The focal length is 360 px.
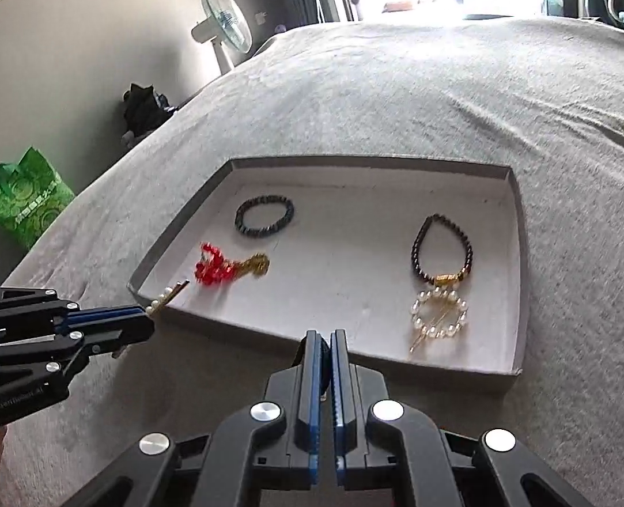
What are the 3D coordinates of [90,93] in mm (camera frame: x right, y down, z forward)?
(-977, -706, 1223)

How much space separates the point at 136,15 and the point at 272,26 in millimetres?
1105

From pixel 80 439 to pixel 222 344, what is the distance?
0.15 metres

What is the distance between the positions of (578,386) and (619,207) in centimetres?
19.1

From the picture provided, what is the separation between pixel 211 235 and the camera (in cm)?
34.8

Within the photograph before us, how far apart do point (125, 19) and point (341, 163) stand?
1.64 meters

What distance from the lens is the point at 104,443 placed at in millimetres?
207

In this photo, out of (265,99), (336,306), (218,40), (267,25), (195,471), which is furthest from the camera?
(267,25)

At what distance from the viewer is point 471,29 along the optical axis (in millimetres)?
658

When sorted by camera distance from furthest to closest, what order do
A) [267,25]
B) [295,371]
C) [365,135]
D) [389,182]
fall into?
[267,25] → [365,135] → [389,182] → [295,371]

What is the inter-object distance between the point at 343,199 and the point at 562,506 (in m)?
0.31

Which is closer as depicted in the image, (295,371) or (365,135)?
(295,371)

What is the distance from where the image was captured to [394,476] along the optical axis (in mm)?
67

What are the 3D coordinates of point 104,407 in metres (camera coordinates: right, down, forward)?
(-0.168, 0.123, 0.231)

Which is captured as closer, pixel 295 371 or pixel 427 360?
pixel 295 371

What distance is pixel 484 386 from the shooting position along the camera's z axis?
172mm

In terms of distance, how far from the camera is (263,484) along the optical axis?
0.07m

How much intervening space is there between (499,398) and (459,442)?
0.14 m

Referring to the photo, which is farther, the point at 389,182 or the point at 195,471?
the point at 389,182

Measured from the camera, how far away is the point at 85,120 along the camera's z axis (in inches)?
48.84

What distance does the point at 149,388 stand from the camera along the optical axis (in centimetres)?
23.8

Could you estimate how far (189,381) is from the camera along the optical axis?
0.777ft

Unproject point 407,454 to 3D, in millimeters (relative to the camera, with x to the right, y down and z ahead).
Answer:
(20, 42, 64)
